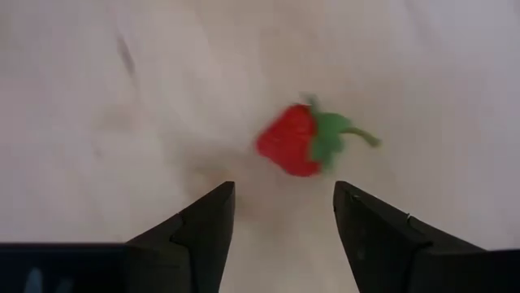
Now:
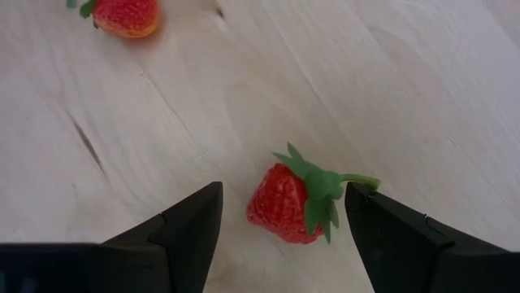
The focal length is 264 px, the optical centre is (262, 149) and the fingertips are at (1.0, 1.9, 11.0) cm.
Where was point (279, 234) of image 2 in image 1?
[282, 166]
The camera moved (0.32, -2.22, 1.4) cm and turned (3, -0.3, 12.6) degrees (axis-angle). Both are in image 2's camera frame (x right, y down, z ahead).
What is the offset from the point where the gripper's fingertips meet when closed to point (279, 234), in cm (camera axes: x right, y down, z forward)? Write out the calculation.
Match in image 1: (282, 166)
Lens distortion: small
Corrected for the turn = (282, 166) rotated by (-3, 0.3, -12.6) degrees = (288, 175)
Shift in y = 175 − 234 = -59 px
Pixels from centre = 175 − 149 = 26 px
Depth = (focal length × move down − pixels from centre × move ahead) ÷ shift = (264 × (-2.22) − 26 × 1.4) ÷ (-59) = (-586.08 − 36.4) ÷ (-59) = -622.48 ÷ (-59) = 10.6 cm
Right of the camera = (x − centre x) × depth ÷ focal length = (279 − 262) × 10.6 ÷ 264 = 0.7 cm
Down from the camera = (y − centre y) × depth ÷ focal length = (234 − 149) × 10.6 ÷ 264 = 3.4 cm
From the fingertips = (right, down, depth) − fingertips = (0.7, 3.4, 10.6) − (1.0, 1.9, 11.0) = (-0.3, 1.5, -0.4) cm
Is that point where the fingertips would close? maybe
